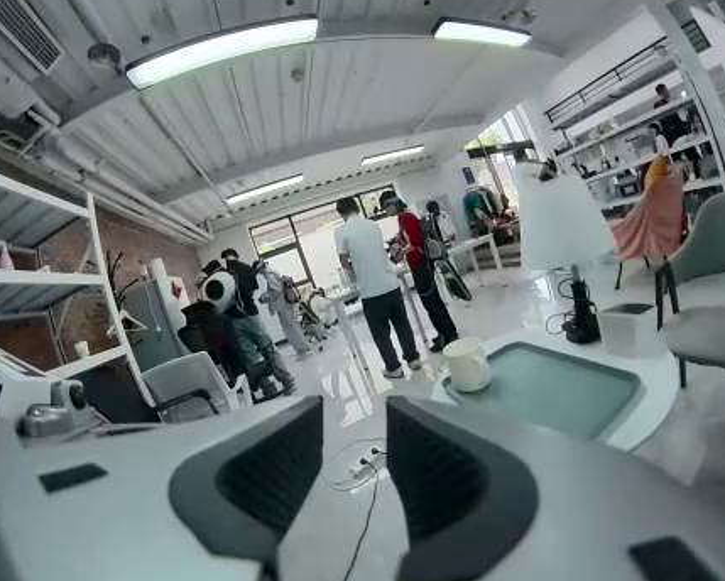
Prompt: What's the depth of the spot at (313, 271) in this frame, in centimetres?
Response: 426.7 cm

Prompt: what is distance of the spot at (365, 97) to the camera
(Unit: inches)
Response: 103.2 in

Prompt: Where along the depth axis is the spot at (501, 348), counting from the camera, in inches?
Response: 23.6 in

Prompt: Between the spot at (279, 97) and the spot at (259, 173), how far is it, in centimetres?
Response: 124.6 cm

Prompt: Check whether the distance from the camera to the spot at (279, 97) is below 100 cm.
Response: no

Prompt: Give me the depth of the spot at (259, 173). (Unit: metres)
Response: 3.154 m

